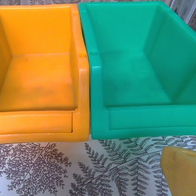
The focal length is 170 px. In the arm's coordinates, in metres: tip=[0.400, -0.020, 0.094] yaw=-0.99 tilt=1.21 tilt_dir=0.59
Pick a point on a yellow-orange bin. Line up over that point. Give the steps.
Yellow-orange bin: pixel (20, 123)
Going straight down, the gripper lands at: (78, 193)
Error right in the picture ≈ -0.048 m
Error up in the picture ≈ 0.045 m
Picture right, in the arm's axes = (cos(yaw), sin(yaw)) = (cos(-0.99), sin(-0.99)) = (0.549, -0.836)
Picture up, in the arm's axes = (-sin(yaw), cos(yaw)) = (0.836, 0.549)
Move = error right × picture right + error up × picture up = -0.048 × (0.549, -0.836) + 0.045 × (0.836, 0.549) = (0.011, 0.065) m
Goal = tip + move = (0.400, -0.020) + (0.011, 0.065) = (0.411, 0.045) m
Distance to move = √(0.011² + 0.065²) = 0.066 m
Lined up to begin with (within 0.02 m)? 0.066 ≥ 0.02, so no
